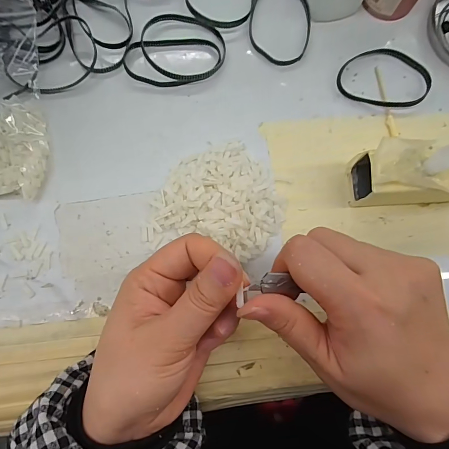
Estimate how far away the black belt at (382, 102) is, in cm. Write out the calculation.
Edges: (338, 70), (431, 89)
Physical span ≈ 7.3 cm
Span in the image = sqrt((431 - 338)^2 + (89 - 70)^2) = 95 px
Focal length ≈ 330 px
Depth = focal length * physical span / span in the image = 330 * 7.3 / 95 = 25.4 cm
